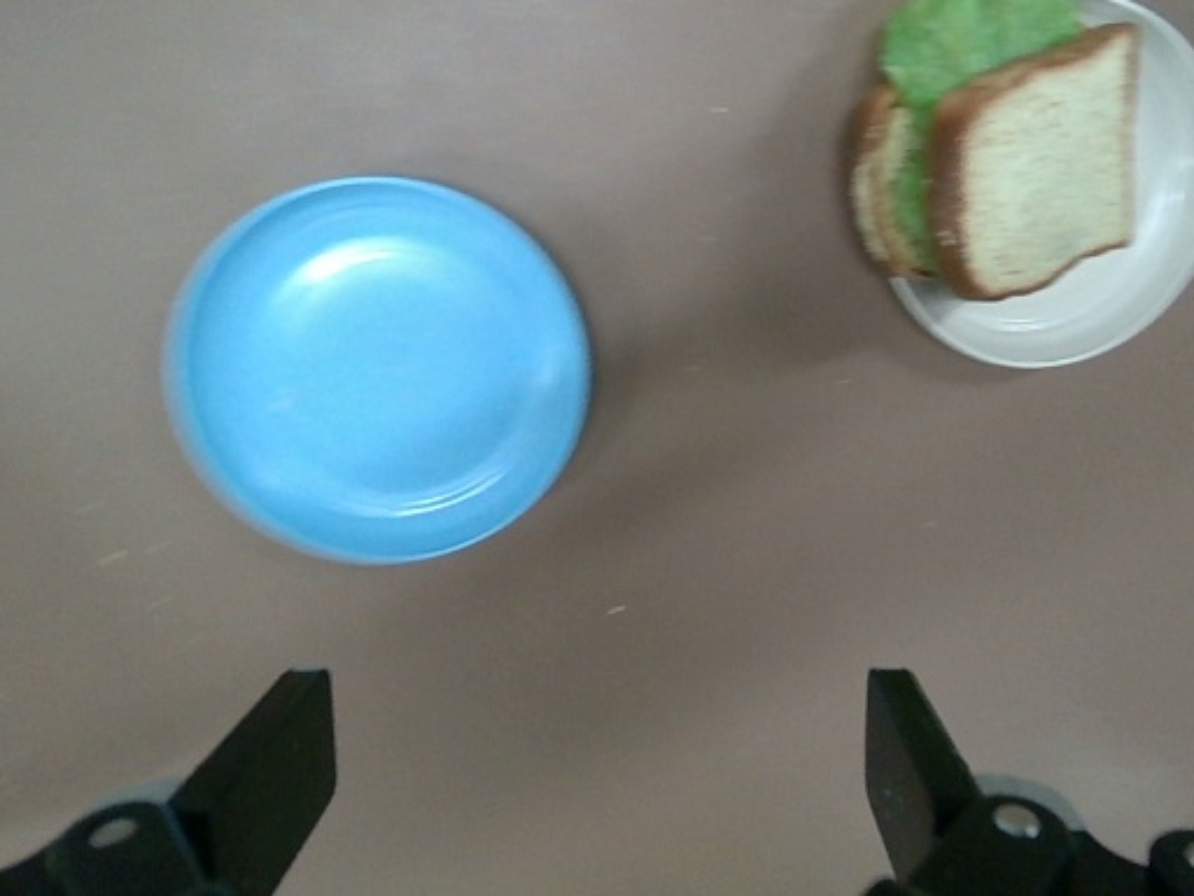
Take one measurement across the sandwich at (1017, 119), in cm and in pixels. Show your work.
True span ≈ 13.4 cm
Opposite edges: (861, 114), (1133, 123)
Apparent span = √((1133 − 861)² + (123 − 114)²) = 272 px
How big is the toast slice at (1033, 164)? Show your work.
True span ≈ 10.9 cm
Opposite edges: (1033, 57), (1033, 290)
Apparent span = 290 − 57 = 233 px
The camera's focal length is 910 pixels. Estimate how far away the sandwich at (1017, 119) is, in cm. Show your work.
Distance from the camera = focal length × true span ÷ apparent span = 910 × 13.4 ÷ 272 = 44.8 cm
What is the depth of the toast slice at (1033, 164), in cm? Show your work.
Distance from the camera = focal length × true span ÷ apparent span = 910 × 10.9 ÷ 233 = 42.6 cm
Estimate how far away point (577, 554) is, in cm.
51.2
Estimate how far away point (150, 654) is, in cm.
48.8
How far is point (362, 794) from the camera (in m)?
0.53
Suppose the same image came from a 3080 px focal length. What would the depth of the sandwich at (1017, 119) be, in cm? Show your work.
Distance from the camera = focal length × true span ÷ apparent span = 3080 × 13.4 ÷ 272 = 151.7 cm
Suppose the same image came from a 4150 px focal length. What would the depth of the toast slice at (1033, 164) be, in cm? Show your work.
Distance from the camera = focal length × true span ÷ apparent span = 4150 × 10.9 ÷ 233 = 194.1 cm
